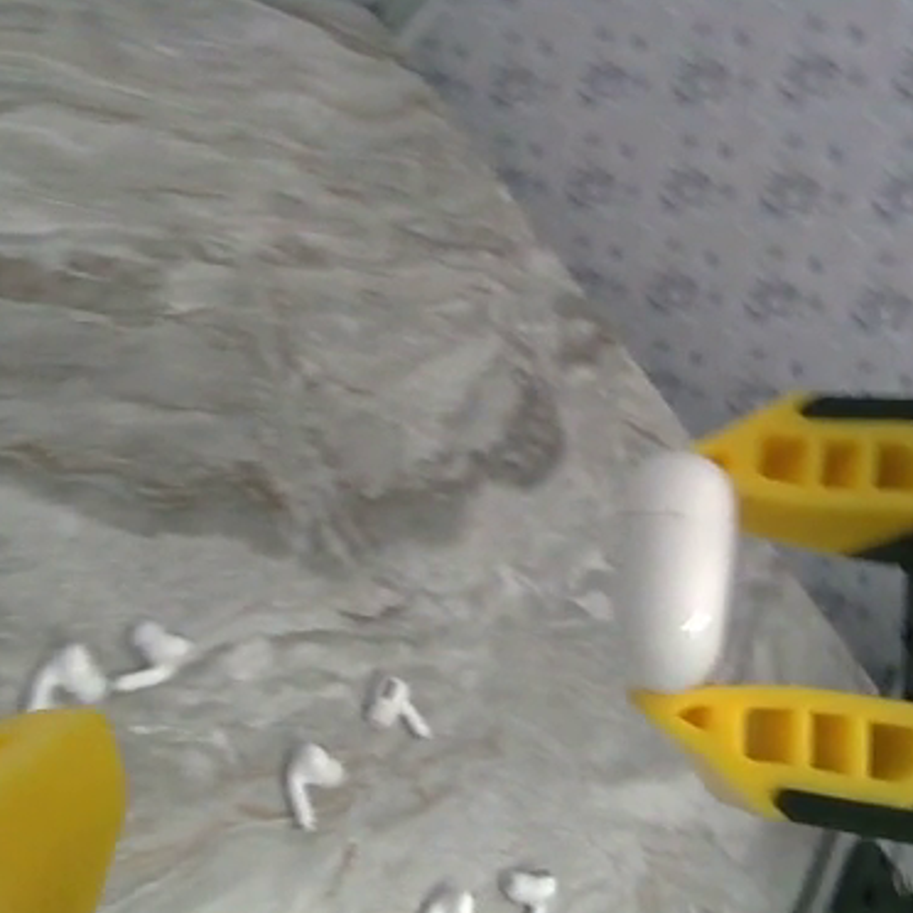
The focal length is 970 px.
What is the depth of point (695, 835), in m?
0.530
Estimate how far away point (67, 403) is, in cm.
41.9
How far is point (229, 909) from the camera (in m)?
0.348
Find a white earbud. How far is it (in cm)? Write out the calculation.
Pixel: (312, 766)
Edges: (290, 810), (327, 752)
Size in pixels = √((327 − 290)² + (810 − 752)²) = 69 px
True size ≈ 2.6 cm
Distance = focal length × true size / size in pixels = 970 × 2.6 / 69 = 36.6 cm
